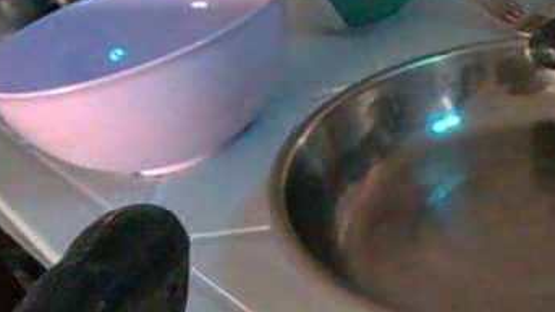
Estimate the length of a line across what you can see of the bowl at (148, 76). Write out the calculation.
Actual size ~ 12.0 cm
Opposite edges: (12, 127), (285, 27)
Size in the image = sqrt((285 - 12)**2 + (127 - 27)**2) = 291 px
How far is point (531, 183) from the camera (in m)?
0.231
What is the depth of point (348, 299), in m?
0.179
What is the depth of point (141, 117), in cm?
25.2
